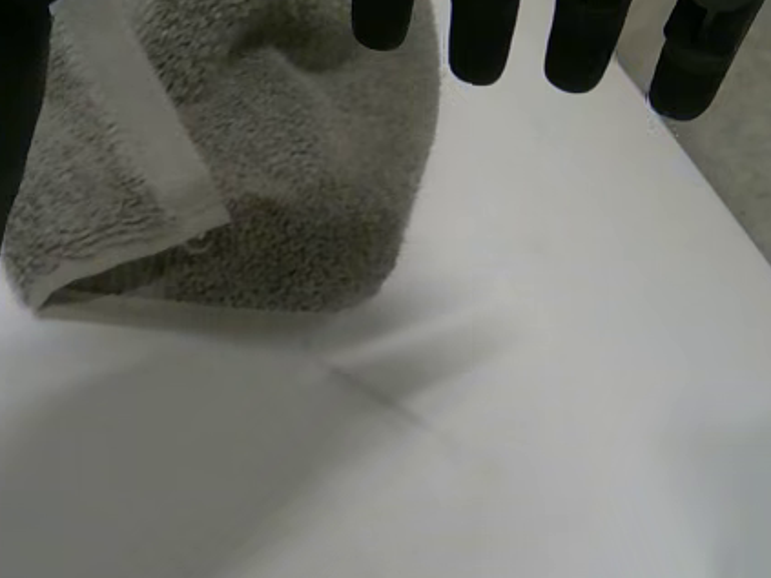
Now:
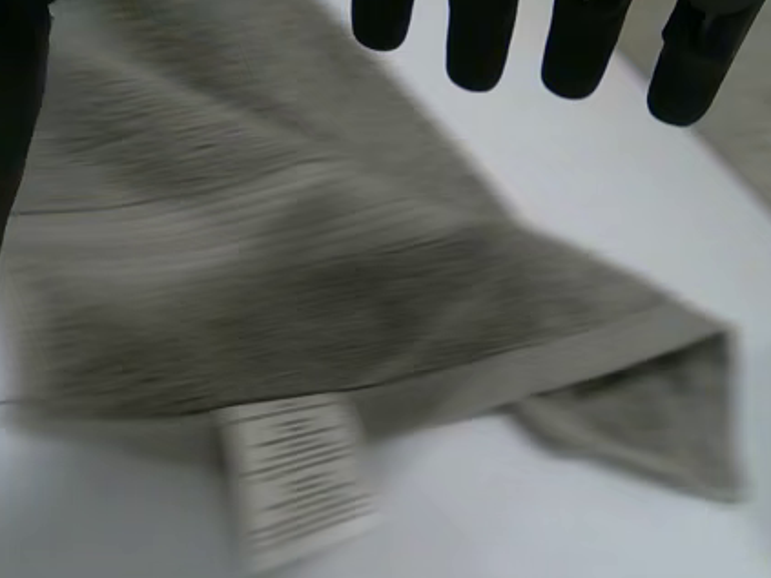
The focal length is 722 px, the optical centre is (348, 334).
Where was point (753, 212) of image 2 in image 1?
[765, 278]
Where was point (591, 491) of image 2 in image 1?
[546, 558]
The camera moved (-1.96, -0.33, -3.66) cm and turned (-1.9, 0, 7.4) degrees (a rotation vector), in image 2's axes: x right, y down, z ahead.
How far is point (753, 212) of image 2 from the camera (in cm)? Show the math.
In image 1: (765, 278)
Lens distortion: small
With the camera's turn undone = (765, 278) rotated by (1.9, 0, -7.4) degrees = (755, 200)
Shift in y = 200 − 212 = -12 px
Pixels from centre = 200 − 334 = -134 px
Depth = (focal length × move down − pixels from centre × move ahead) ÷ shift = (722 × (-0.33) − (-134) × (-3.66)) ÷ (-12) = (-238.26 − 490.44) ÷ (-12) = -728.7 ÷ (-12) = 60.7 cm
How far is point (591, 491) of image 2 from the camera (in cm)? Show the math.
In image 1: (546, 558)
Lens distortion: small
With the camera's turn undone = (546, 558) rotated by (1.9, 0, -7.4) degrees = (570, 505)
Shift in x = 570 − 591 = -21 px
Pixels from centre = 570 − 348 = 222 px
Depth = (focal length × move right − pixels from centre × move ahead) ÷ shift = (722 × (-1.96) − 222 × (-3.66)) ÷ (-21) = (-1415.12 − (-812.52)) ÷ (-21) = -602.6 ÷ (-21) = 28.7 cm
